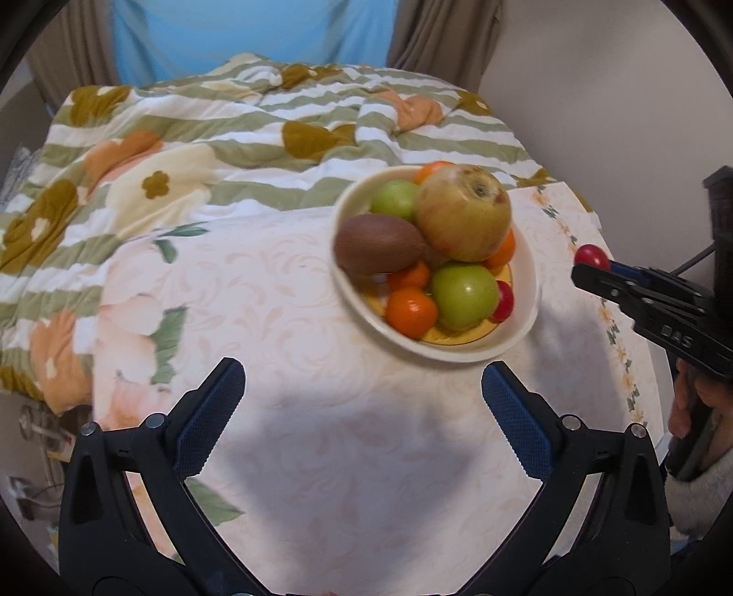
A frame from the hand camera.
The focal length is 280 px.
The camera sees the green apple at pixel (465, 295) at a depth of 18.9 cm.
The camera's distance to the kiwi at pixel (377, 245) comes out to 18.2 cm.
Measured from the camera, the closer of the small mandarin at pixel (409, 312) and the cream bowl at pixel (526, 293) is the small mandarin.
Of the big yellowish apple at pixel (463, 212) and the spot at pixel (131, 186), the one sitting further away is the spot at pixel (131, 186).
